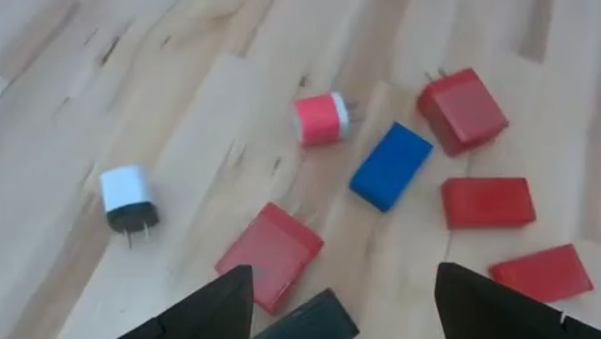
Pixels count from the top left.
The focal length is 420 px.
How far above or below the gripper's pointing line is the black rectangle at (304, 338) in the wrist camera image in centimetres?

down by 10.4 cm

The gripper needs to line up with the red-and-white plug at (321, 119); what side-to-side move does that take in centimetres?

left by 0.5 cm

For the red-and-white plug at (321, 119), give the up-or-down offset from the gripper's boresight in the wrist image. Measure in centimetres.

up by 1.4 cm

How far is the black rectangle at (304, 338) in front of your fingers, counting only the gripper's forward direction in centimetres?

~11.4 cm

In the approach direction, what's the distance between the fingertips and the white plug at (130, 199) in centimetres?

~14.8 cm

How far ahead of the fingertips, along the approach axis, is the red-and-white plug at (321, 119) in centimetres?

~20.4 cm

